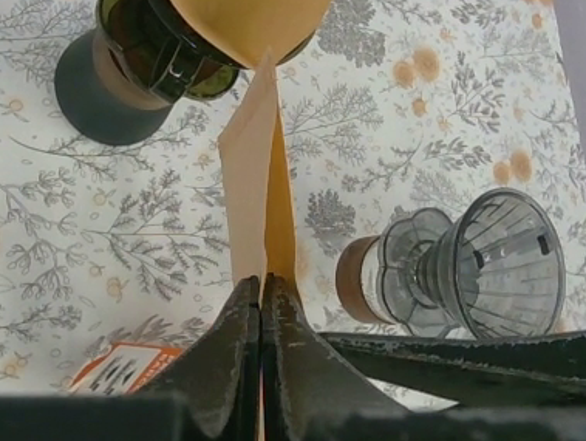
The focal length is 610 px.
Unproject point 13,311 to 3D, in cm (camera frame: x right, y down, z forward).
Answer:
(-19.4, 6.3, 41.1)

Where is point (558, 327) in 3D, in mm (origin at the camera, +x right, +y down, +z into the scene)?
(324, 130, 750)

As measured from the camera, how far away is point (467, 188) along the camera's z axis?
687 mm

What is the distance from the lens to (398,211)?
2.043ft

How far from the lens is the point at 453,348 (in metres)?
0.134

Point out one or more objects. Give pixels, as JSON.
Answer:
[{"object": "coffee filter", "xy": [258, 197]}]

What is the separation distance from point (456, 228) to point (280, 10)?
0.166 m

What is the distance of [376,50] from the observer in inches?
25.01

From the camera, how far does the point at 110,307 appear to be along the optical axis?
1.473 feet

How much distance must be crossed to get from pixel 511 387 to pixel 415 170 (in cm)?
52.7

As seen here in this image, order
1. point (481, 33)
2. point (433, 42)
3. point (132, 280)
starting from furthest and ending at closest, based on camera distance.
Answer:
point (481, 33)
point (433, 42)
point (132, 280)

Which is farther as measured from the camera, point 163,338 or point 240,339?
point 163,338

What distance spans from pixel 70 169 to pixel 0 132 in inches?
2.13

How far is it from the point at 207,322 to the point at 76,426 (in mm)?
468

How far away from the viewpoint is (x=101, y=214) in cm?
45.4

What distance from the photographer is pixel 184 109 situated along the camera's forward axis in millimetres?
503

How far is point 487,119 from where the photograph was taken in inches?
28.41
